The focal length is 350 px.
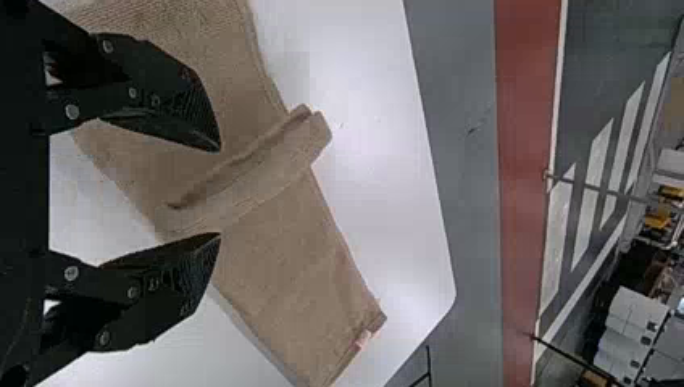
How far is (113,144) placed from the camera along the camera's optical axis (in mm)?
266

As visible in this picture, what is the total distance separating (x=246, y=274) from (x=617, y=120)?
5104 millimetres

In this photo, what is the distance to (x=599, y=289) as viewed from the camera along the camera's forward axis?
696.9cm

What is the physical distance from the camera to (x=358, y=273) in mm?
522

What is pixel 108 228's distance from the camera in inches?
11.84

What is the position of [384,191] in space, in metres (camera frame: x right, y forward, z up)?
(0.063, 0.521, 0.001)

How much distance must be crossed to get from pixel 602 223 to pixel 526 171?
3483mm

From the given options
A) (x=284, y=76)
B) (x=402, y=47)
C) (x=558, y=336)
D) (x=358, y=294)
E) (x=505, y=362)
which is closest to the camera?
(x=284, y=76)

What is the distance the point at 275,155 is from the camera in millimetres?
349

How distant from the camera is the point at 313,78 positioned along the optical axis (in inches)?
15.10

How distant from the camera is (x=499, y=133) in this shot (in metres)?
2.390

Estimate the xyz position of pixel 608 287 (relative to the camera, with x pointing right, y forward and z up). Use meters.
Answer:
(5.504, 7.138, -1.979)

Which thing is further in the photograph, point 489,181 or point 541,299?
point 541,299

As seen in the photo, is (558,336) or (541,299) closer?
(541,299)

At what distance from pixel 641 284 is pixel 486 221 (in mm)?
6886

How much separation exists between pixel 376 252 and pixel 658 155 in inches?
297.30

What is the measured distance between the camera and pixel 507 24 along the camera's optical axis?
2.051 m

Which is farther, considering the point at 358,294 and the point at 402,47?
the point at 358,294

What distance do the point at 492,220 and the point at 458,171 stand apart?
2.618ft

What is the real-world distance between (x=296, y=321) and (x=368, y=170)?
225mm

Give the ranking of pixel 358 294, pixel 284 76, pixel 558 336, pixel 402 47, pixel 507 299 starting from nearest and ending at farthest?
pixel 284 76
pixel 402 47
pixel 358 294
pixel 507 299
pixel 558 336

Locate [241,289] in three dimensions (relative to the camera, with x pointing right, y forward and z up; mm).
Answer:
(-112, 388, -108)

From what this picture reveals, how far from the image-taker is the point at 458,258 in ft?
8.438
